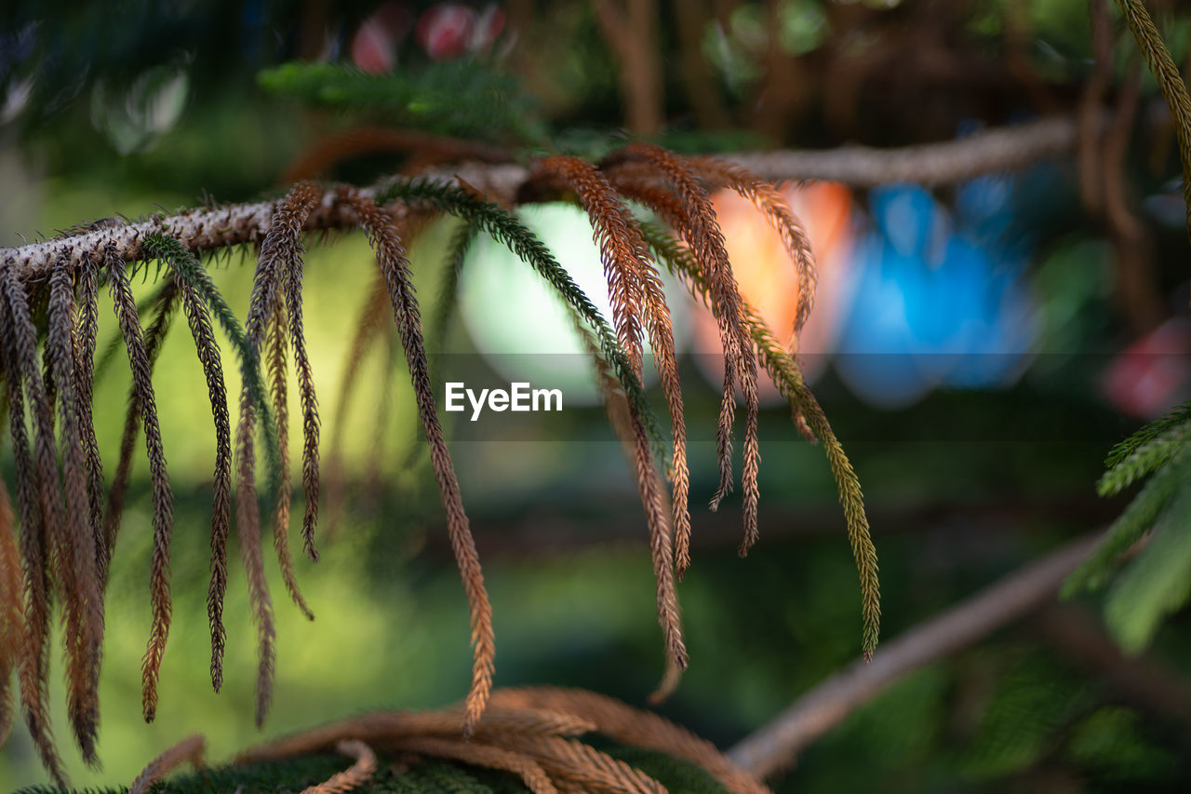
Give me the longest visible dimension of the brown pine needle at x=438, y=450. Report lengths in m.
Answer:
0.178 m
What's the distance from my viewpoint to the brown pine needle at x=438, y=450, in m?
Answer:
0.293 m
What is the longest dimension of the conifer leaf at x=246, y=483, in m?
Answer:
0.176 m
